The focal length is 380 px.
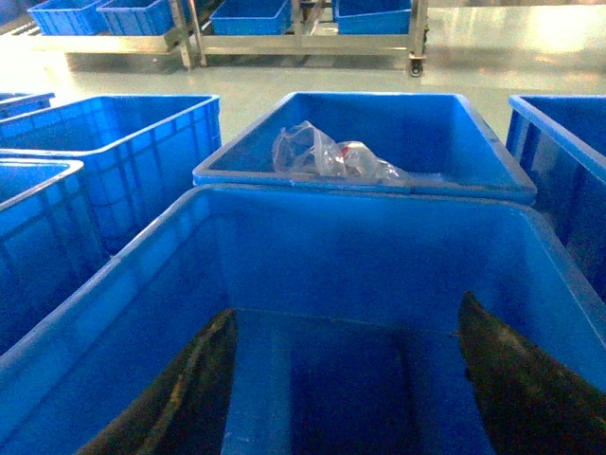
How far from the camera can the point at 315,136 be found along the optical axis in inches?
23.59

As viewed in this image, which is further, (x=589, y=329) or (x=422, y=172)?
(x=422, y=172)

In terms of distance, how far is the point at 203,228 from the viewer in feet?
1.25

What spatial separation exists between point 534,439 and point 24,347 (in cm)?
23.5

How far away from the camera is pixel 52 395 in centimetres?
21.6

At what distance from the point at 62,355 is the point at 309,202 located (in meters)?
0.23

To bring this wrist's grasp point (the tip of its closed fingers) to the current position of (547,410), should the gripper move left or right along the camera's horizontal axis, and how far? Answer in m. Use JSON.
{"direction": "right", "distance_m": 0.034}

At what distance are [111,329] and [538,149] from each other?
62.4 cm

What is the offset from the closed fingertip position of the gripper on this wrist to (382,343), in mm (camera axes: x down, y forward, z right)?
(88, 299, 66)

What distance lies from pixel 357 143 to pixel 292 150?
163 mm

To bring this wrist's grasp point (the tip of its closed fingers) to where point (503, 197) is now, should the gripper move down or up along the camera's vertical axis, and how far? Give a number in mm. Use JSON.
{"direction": "up", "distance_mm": 59}

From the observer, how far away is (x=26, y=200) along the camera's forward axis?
38.3cm

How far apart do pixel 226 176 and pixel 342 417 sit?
257 mm

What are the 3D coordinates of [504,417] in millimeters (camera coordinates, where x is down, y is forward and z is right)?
(38, 79, 40)

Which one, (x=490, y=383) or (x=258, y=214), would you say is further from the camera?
(x=258, y=214)

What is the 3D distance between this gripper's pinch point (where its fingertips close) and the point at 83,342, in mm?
207

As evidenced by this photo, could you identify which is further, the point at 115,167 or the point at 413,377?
the point at 115,167

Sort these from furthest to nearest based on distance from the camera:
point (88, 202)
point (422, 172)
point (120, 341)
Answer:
1. point (422, 172)
2. point (88, 202)
3. point (120, 341)

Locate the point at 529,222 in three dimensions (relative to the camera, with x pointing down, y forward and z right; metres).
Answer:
(-0.012, 0.309, 0.178)

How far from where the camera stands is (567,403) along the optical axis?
6.9 cm

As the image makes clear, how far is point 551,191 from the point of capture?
537mm

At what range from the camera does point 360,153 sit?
70.2 centimetres

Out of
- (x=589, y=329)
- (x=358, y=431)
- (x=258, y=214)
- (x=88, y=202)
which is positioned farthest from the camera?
(x=88, y=202)

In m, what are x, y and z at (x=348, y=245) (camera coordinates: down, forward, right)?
(0.008, 0.389, 0.039)

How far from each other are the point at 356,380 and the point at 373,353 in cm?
3.7

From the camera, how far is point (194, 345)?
85mm

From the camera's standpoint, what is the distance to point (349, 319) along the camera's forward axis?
16.83 inches
